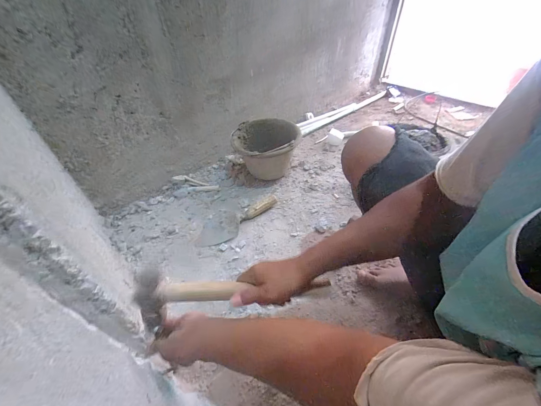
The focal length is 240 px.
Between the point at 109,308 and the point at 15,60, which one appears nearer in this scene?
the point at 109,308

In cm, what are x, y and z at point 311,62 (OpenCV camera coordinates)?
(19.0, -64.8, 111.0)

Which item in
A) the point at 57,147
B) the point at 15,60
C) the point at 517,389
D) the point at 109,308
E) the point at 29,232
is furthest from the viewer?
the point at 57,147

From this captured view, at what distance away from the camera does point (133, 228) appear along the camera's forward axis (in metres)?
0.801

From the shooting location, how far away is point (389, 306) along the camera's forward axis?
0.556 meters

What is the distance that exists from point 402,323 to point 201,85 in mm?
896

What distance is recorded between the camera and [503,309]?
18.1cm

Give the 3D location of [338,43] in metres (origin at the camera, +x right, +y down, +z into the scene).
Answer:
(0.335, -0.782, 1.182)

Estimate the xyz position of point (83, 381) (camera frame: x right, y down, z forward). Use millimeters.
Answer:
(-140, 133, 180)

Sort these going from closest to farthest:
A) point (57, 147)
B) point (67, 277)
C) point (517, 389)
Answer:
point (517, 389) < point (67, 277) < point (57, 147)

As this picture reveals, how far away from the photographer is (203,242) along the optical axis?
2.428 ft

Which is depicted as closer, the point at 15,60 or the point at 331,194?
the point at 15,60

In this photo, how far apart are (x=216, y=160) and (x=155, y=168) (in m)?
0.253

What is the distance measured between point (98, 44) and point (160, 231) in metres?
0.532

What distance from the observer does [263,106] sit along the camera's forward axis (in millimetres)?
1086

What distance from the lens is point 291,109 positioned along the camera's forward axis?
1200 millimetres

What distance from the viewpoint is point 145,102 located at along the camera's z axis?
75.0 centimetres

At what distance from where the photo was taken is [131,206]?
866 millimetres

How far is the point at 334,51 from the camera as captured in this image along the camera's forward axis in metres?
1.183

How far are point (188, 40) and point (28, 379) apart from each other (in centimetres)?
90.1

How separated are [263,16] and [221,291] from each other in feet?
2.935

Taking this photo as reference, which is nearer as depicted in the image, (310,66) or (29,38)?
(29,38)

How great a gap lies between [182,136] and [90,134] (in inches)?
10.92
